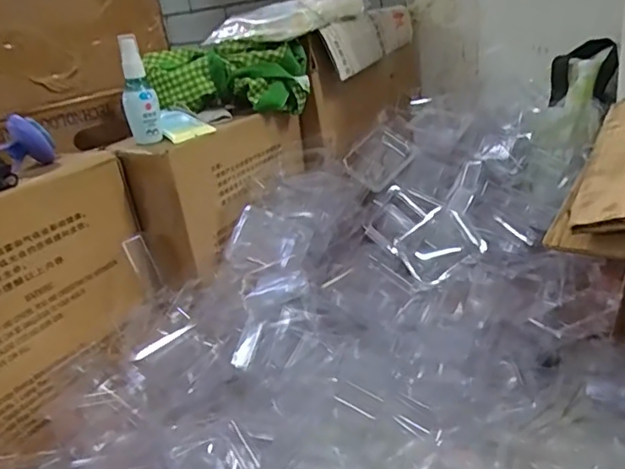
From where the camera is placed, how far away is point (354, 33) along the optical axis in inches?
33.08

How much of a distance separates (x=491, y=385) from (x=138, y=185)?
0.447m

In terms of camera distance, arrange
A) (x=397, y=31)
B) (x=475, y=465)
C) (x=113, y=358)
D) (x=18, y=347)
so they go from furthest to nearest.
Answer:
(x=397, y=31), (x=113, y=358), (x=18, y=347), (x=475, y=465)

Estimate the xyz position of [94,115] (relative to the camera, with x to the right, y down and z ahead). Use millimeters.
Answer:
(-326, -178, 815)

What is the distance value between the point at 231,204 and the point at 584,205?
1.355ft

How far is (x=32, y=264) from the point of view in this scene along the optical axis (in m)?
0.544

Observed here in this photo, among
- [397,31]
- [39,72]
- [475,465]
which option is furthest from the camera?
[397,31]

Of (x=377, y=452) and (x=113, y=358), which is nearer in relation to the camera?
(x=377, y=452)

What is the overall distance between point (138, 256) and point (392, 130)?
0.386m

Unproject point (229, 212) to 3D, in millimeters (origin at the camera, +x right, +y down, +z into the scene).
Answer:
(-107, -28, 705)

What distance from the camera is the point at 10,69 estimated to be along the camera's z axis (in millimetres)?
729

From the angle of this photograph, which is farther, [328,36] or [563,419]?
[328,36]

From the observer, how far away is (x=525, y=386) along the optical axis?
0.558 meters

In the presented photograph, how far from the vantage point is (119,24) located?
2.734 feet

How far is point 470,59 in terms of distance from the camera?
1.026 meters

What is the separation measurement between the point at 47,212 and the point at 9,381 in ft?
0.554

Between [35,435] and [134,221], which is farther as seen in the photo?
[134,221]

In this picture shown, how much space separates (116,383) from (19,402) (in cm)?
9.9

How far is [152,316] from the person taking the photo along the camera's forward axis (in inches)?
23.51

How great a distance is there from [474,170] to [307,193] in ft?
0.775

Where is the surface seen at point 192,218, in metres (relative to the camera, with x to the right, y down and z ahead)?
(-0.142, -0.020, 0.649)

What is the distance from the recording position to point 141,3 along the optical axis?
83.7 centimetres

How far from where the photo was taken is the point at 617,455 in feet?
1.568
